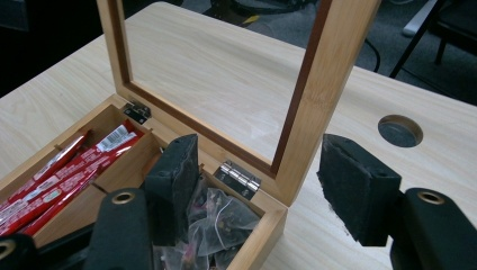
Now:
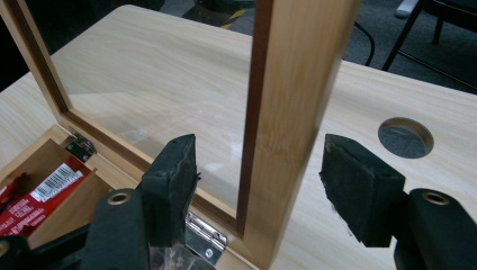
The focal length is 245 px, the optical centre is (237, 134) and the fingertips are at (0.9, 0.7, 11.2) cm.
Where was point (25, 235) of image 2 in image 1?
[98, 173]
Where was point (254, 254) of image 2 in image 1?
[282, 191]
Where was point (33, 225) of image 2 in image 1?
[103, 166]
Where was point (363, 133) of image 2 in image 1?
[365, 125]
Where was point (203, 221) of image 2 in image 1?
[242, 168]
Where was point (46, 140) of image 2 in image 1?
[108, 105]
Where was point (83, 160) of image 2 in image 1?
[140, 122]
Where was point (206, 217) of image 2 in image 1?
[246, 164]
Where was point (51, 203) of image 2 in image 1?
[113, 153]
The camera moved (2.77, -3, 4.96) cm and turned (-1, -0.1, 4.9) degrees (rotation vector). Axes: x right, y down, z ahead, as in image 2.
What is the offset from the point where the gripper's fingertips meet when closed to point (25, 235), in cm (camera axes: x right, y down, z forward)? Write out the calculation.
Match in image 1: (98, 173)
Lens distortion: small
Corrected for the turn = (98, 173) rotated by (1, 0.1, -4.9) degrees = (103, 180)
Shift in x = 103 - 25 = 78 px
Pixels from centre = 103 - 237 = -134 px
Depth = (focal length * move right - pixels from centre * move ahead) / shift = (245 * 2.77 - (-134) * 4.96) / 78 = (678.65 - (-664.64)) / 78 = 1343.29 / 78 = 17.2 cm
Right of the camera ≈ -15.0 cm
Down from the camera ≈ 7.2 cm
From the fingertips = (right, down, depth) - fingertips = (-15.0, 7.2, 17.2) - (0.9, 0.7, 11.2) = (-15.9, 6.5, 6.0) cm
Between the fingers? no
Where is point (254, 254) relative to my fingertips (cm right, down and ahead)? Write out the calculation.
Match in image 1: (282, 191)
Lens distortion: small
Corrected for the turn = (282, 191) rotated by (1, 0.1, -4.9) degrees = (287, 182)
Shift in y = 182 - 254 = -72 px
Pixels from centre = 182 - 134 = 48 px
Depth = (focal length * move down - pixels from centre * move ahead) / shift = (245 * (-3) - 48 * 4.96) / (-72) = (-735 - 238.08) / (-72) = -973.08 / (-72) = 13.5 cm
Right of the camera = (x - centre x) * depth / focal length = (254 - 237) * 13.5 / 245 = 0.9 cm
Down from the camera = (y - centre y) * depth / focal length = (254 - 134) * 13.5 / 245 = 6.6 cm
From the fingertips = (right, down, depth) - fingertips = (0.9, 6.6, 13.5) - (0.9, 0.7, 11.2) = (0.0, 5.9, 2.3) cm
Between the fingers? no
